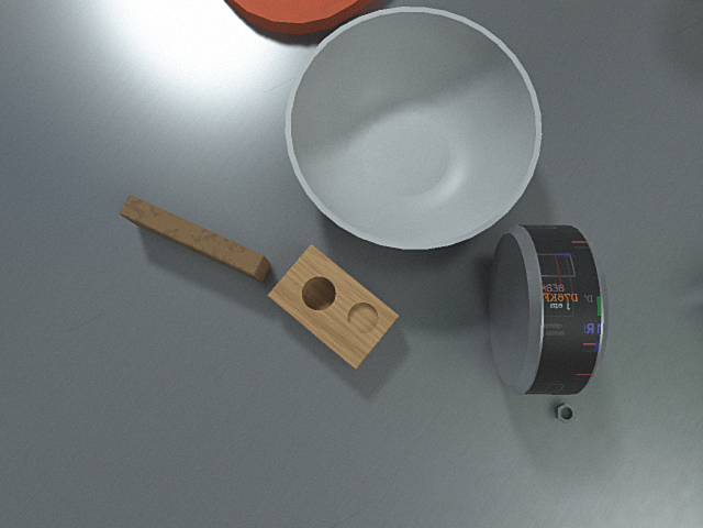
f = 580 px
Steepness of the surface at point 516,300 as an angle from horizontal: 90 degrees
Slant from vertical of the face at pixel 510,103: 24 degrees
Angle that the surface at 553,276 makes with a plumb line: 75 degrees
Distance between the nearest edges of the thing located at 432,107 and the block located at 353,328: 2.0 centimetres
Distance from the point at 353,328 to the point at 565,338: 11.2 centimetres
